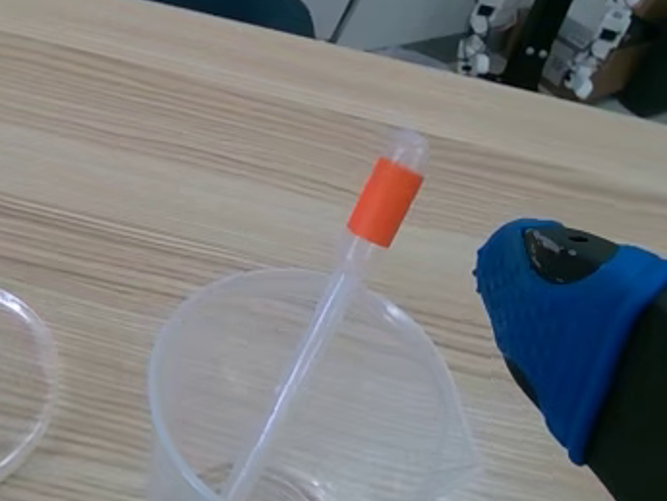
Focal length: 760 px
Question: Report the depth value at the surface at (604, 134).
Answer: The surface at (604, 134) sits about 48.1 cm away.

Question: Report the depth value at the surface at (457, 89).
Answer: The surface at (457, 89) sits about 47.7 cm away.

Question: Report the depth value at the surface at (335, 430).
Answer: The surface at (335, 430) sits about 21.9 cm away.

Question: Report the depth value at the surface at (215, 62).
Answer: The surface at (215, 62) sits about 43.8 cm away.

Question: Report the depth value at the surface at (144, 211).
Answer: The surface at (144, 211) sits about 34.1 cm away.

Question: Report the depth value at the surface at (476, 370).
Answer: The surface at (476, 370) sits about 32.4 cm away.

